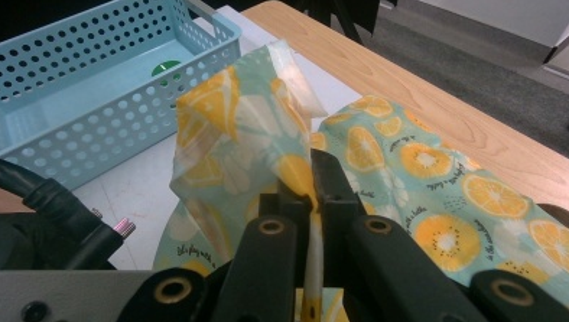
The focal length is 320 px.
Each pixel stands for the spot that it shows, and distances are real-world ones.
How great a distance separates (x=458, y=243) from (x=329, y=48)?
0.34 meters

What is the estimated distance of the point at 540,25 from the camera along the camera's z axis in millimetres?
1271

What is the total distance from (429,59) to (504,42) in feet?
1.07

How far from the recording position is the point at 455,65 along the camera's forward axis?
4.503ft

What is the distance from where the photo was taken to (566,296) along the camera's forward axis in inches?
8.69

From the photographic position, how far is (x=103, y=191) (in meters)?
0.32

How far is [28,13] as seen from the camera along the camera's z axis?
66.5 centimetres

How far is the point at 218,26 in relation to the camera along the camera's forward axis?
36.3 cm

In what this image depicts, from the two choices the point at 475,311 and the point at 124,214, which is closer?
the point at 475,311

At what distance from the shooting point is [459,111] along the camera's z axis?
1.245 ft

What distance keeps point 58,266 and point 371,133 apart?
10.83 inches

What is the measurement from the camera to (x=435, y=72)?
53.47 inches

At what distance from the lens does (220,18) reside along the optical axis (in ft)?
1.19

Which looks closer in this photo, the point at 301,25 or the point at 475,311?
the point at 475,311

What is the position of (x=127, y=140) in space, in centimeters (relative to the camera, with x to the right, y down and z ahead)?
(-16.7, -2.2, 33.0)

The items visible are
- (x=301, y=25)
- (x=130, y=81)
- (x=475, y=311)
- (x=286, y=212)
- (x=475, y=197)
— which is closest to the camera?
(x=475, y=311)

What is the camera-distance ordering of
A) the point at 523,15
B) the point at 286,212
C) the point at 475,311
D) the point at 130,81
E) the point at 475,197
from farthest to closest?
the point at 523,15, the point at 130,81, the point at 475,197, the point at 286,212, the point at 475,311

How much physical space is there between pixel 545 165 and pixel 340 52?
28.8cm

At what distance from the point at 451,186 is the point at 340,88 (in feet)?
0.59

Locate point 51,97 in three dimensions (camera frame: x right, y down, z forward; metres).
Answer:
(-0.324, -0.088, 0.424)

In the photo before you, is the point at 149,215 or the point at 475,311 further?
the point at 149,215

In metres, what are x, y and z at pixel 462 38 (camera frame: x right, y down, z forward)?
(0.839, -0.579, 1.485)

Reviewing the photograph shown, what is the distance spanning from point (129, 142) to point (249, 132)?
0.898 feet
